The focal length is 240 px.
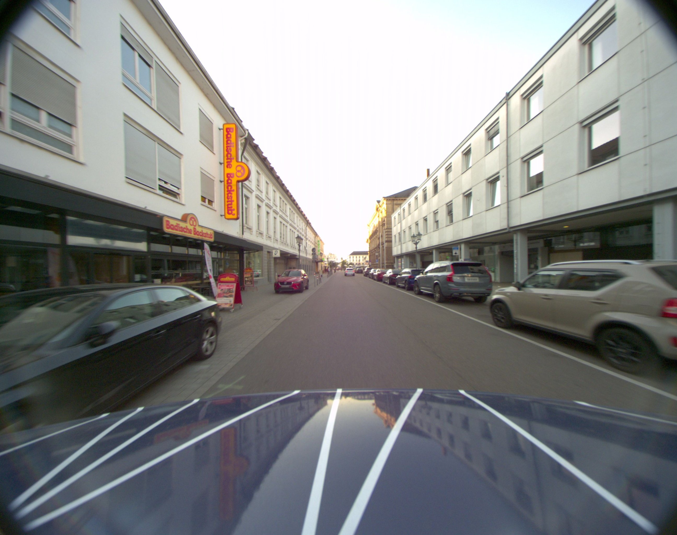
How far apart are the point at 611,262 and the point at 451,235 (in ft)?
35.9

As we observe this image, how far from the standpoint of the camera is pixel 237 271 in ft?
55.0

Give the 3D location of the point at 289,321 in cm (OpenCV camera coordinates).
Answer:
(-161, 162, 758)

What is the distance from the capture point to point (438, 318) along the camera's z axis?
25.3 ft

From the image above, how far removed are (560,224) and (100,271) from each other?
65.6ft

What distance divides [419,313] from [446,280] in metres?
1.96

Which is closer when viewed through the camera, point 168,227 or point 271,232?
point 168,227

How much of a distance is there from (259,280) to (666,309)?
68.2 ft

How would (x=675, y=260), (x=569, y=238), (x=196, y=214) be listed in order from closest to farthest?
(x=675, y=260), (x=196, y=214), (x=569, y=238)

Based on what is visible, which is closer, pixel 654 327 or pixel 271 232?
pixel 654 327

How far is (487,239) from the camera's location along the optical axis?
18.0 meters

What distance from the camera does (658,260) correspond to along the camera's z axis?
7.83 m

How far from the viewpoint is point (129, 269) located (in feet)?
26.7

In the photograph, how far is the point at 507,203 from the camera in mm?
14365

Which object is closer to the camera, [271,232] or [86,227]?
[86,227]

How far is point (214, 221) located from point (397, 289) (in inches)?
496

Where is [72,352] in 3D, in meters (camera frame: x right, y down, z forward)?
(-2.43, 0.74, 2.16)

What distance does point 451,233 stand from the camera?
21.7 metres

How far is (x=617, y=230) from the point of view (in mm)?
11862

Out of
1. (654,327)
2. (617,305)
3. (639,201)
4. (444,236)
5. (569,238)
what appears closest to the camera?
(654,327)

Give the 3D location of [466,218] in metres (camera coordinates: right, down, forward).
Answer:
(10.40, -4.23, 19.48)

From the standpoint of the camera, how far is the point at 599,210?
9.35m

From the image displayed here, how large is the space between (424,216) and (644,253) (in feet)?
64.4
